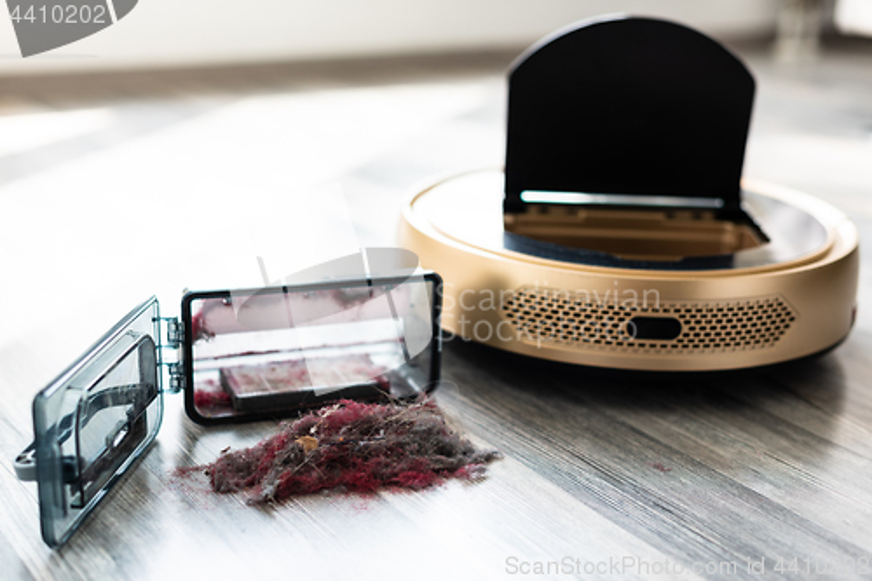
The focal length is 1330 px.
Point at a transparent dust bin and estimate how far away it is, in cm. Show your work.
Location: (225, 374)
Edges: (16, 461), (438, 297)
Span in the image = sqrt((438 - 16)^2 + (461 - 297)^2) = 453 px
True span ≈ 26.7 cm
Distance from the camera = focal length * true span / span in the image = 1330 * 26.7 / 453 = 78.4 cm
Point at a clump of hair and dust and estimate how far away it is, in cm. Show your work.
Location: (353, 452)
Edges: (203, 466), (496, 452)
Span in the image = sqrt((496 - 203)^2 + (466 - 452)^2) = 293 px
True span ≈ 16.4 cm
Distance from the camera = focal length * true span / span in the image = 1330 * 16.4 / 293 = 74.4 cm
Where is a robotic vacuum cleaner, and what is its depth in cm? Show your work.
Location: (633, 217)
Edges: (417, 189), (853, 283)
Span in the image = sqrt((853 - 417)^2 + (283 - 189)^2) = 446 px
True span ≈ 29.4 cm
Distance from the camera = focal length * true span / span in the image = 1330 * 29.4 / 446 = 87.7 cm
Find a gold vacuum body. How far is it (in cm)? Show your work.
Location: (640, 299)
Edges: (400, 243), (853, 295)
Span in the image = sqrt((853 - 400)^2 + (295 - 243)^2) = 456 px
True span ≈ 28.3 cm
Distance from the camera = focal length * true span / span in the image = 1330 * 28.3 / 456 = 82.5 cm
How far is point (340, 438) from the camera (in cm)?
74.3
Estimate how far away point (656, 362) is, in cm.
81.6
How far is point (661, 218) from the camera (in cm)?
92.8
